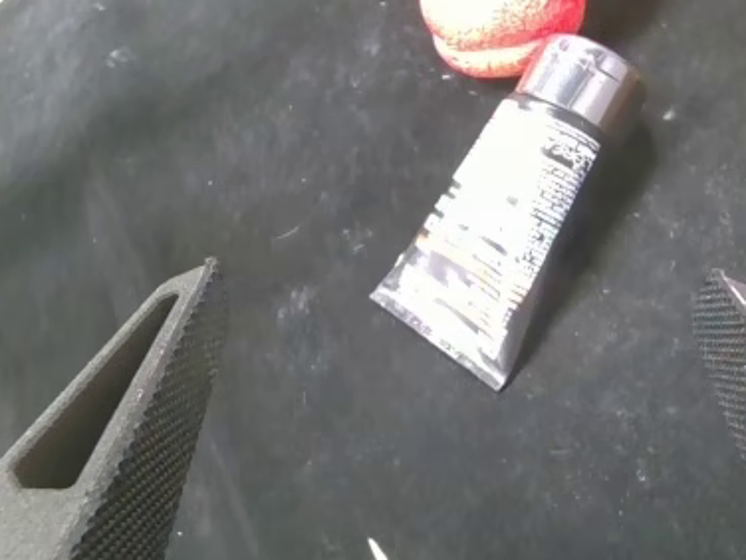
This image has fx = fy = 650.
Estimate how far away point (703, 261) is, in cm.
23.2
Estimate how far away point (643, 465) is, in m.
0.216
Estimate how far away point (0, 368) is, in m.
0.401
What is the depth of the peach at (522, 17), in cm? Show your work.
Real span ≈ 6.8 cm
Edges: (423, 17), (584, 17)
Span in the image = 584 − 423 = 161 px
Distance from the camera = focal length × real span / span in the image = 650 × 6.8 / 161 = 27.5 cm
